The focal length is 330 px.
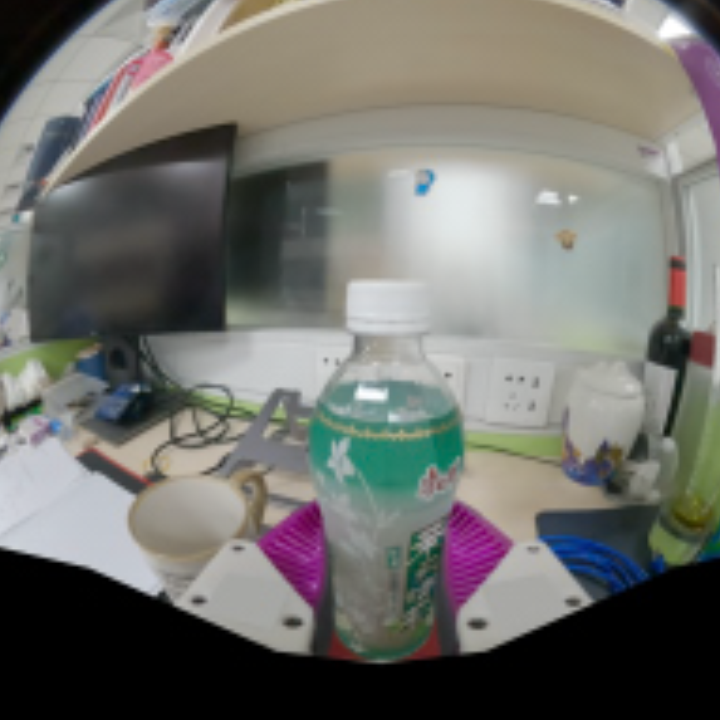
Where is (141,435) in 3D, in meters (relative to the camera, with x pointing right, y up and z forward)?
(-0.354, -0.118, 0.433)

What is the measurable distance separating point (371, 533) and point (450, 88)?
43.9 cm

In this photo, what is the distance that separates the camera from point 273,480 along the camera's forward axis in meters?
0.34

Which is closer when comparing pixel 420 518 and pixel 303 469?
pixel 420 518

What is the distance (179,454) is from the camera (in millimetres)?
392

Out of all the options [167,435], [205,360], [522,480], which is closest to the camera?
[522,480]

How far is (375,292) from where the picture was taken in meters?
0.10

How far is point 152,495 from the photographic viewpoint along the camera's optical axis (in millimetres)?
183

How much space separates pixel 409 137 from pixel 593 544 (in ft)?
1.67

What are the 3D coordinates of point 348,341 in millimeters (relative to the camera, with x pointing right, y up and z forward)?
(-15, 25, 432)

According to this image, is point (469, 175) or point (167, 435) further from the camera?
point (167, 435)

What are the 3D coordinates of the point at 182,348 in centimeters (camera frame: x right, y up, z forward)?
(-31.9, 2.1, 53.2)

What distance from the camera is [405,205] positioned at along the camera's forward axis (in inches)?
15.73

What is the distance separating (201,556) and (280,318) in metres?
0.40

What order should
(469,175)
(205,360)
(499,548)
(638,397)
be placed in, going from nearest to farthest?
(499,548), (638,397), (469,175), (205,360)

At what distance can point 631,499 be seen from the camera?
247 mm

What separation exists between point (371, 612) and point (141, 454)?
16.20 inches

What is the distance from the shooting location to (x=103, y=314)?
1.423 ft

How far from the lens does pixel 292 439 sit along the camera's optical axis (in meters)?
0.38

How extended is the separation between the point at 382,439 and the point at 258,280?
1.482 feet

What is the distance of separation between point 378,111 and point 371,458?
45.4cm

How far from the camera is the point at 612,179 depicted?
292mm

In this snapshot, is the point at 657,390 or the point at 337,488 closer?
the point at 337,488
